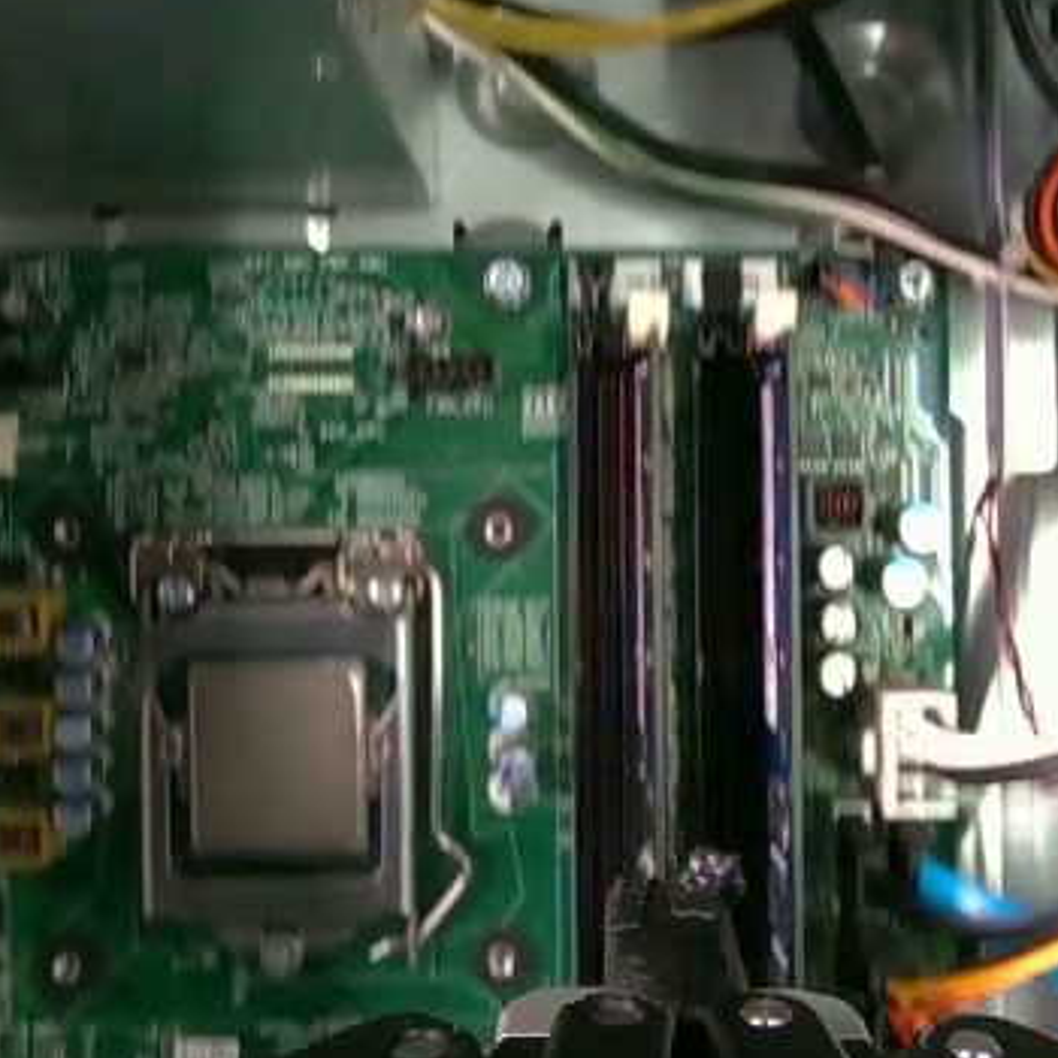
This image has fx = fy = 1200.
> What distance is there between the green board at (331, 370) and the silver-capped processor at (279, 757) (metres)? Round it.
0.07 m
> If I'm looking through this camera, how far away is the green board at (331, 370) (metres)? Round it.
0.21 m
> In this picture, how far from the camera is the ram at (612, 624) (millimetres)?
206 mm
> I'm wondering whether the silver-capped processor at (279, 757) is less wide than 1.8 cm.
No
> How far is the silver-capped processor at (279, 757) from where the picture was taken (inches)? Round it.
8 in
